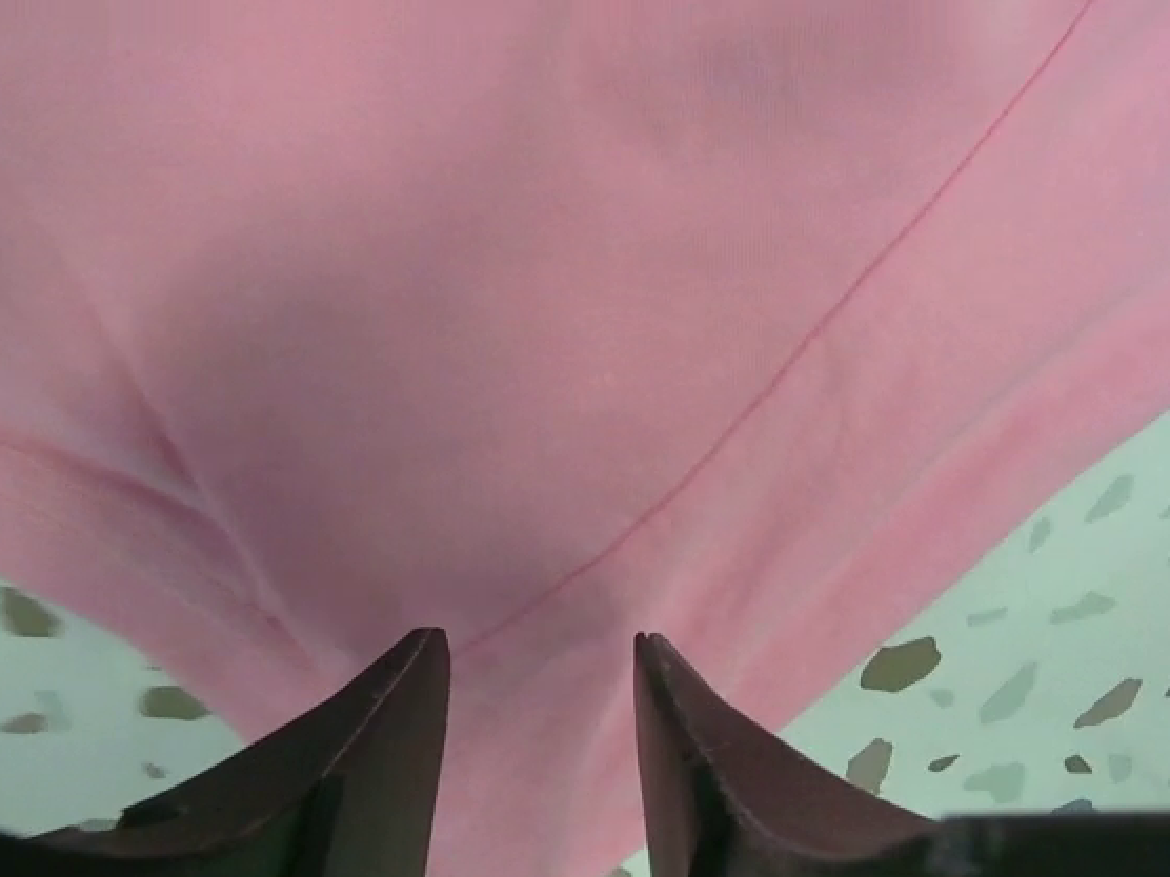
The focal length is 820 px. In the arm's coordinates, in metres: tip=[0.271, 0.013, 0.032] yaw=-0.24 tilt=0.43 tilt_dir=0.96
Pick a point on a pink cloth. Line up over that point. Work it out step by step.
Pink cloth: at (539, 327)
Spot straight below the gripper: (524, 583)
Gap right in the image ~ 0.003 m
Gap up in the image ~ 0.053 m
Image right, in the arm's axes = (cos(yaw), sin(yaw)) = (cos(-0.24), sin(-0.24)) = (0.971, -0.238)
Image up, in the arm's axes = (-sin(yaw), cos(yaw)) = (0.238, 0.971)
Move = gap right * image right + gap up * image up = 0.003 * (0.971, -0.238) + 0.053 * (0.238, 0.971) = (0.016, 0.051) m
Goal = tip + move = (0.271, 0.013) + (0.016, 0.051) = (0.287, 0.064) m
Length of the move = sqrt(0.016**2 + 0.051**2) = 0.053 m
Lined up before moving (within 0.02 m)? 0.053 >= 0.02, so no
